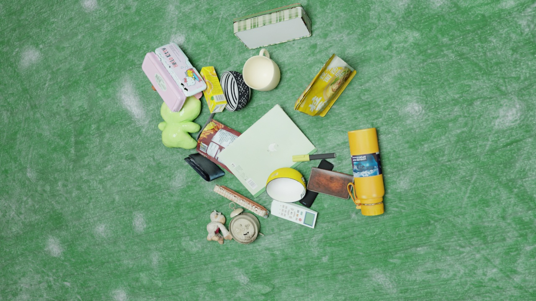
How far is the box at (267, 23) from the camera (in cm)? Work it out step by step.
Edge pixels: (235, 35), (309, 18)
True size ≈ 21.6 cm
Size in pixels = √((309 - 235)² + (35 - 18)²) = 76 px
Focal length ≈ 380 px
Depth = focal length × true size / size in pixels = 380 × 21.6 / 76 = 108.0 cm
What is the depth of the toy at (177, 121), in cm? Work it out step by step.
Edge pixels: (189, 96), (189, 149)
True size ≈ 16.9 cm
Size in pixels = 149 - 96 = 53 px
Depth = focal length × true size / size in pixels = 380 × 16.9 / 53 = 121.2 cm
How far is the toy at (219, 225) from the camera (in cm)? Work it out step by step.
Edge pixels: (219, 212), (219, 243)
True size ≈ 10.2 cm
Size in pixels = 243 - 212 = 31 px
Depth = focal length × true size / size in pixels = 380 × 10.2 / 31 = 125.0 cm
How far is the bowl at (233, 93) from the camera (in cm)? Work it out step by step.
Edge pixels: (234, 71), (234, 111)
True size ≈ 12.2 cm
Size in pixels = 111 - 71 = 40 px
Depth = focal length × true size / size in pixels = 380 × 12.2 / 40 = 115.9 cm
